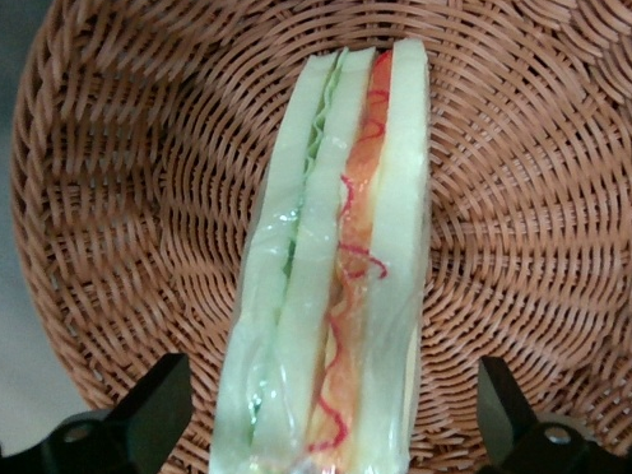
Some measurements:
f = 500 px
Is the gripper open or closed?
Open

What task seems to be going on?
Picking up or placing an item

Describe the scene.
A wrapped sandwich with white bread, a green leafy layer and an orange filling lies in a round brown woven basket. Two black gripper fingers reach in from the bottom corners, and a plain grey surface shows at the left.

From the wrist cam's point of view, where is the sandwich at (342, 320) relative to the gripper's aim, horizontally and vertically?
Right: 0.3 cm; up: 2.9 cm

